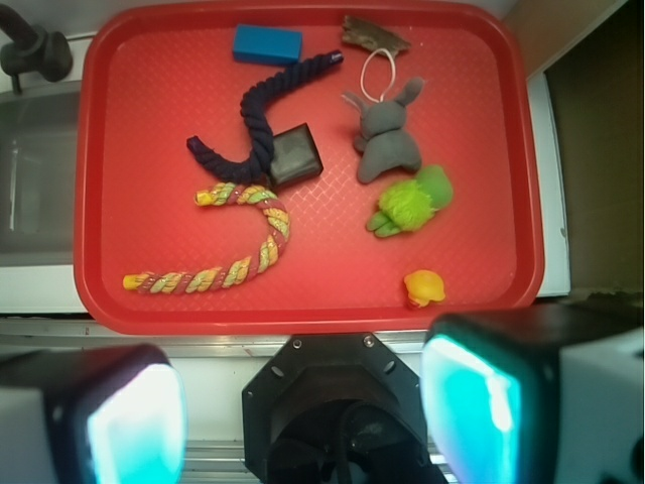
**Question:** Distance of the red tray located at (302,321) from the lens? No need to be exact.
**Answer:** I'd say 27 centimetres.

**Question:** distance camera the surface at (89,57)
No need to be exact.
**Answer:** About 29 centimetres from the camera.

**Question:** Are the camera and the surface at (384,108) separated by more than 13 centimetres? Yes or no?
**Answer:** Yes.

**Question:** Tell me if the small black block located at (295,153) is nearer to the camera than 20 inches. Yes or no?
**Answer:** Yes.

